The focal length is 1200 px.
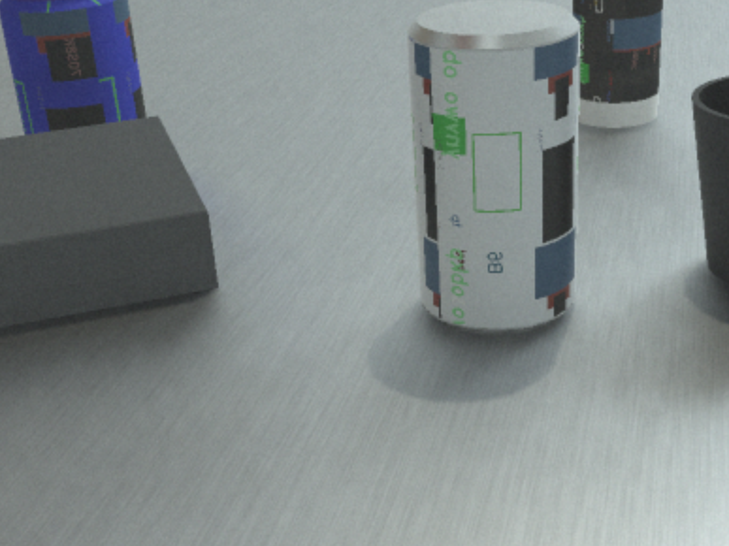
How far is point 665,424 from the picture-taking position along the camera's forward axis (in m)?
0.416

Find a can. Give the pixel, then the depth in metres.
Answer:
(496, 162), 0.451 metres

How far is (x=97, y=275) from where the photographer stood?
52.5cm

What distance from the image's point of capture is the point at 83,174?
1.909 ft

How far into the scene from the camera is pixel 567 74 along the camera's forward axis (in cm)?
44.9

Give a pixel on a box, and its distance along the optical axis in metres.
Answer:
(19, 232), 0.519 metres

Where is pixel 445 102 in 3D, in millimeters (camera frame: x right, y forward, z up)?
(30, 449, 63)

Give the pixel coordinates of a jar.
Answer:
[68, 40]

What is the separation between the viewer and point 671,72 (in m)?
0.809

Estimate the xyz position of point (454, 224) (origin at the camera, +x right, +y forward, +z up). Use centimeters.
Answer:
(3.5, 46.8, 1.9)

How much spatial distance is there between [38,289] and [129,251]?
4.1cm

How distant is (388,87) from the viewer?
81.9cm

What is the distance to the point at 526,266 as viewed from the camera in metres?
0.470

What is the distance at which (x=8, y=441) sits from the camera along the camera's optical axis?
43.7cm

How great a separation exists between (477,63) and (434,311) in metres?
0.109

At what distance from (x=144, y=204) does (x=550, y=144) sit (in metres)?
0.190
